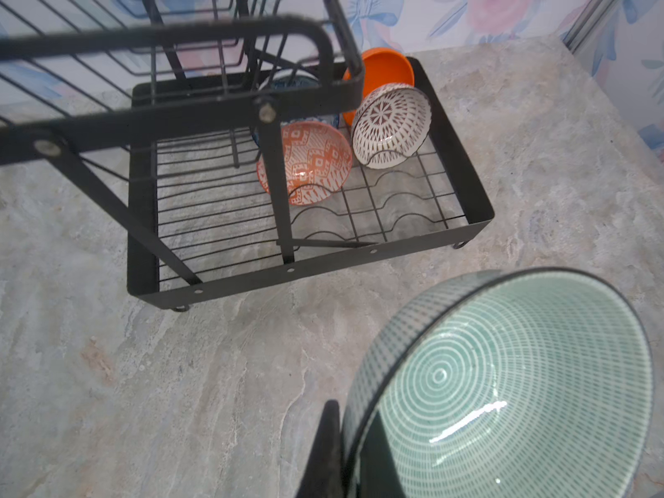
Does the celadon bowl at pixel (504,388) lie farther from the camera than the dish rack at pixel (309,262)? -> No.
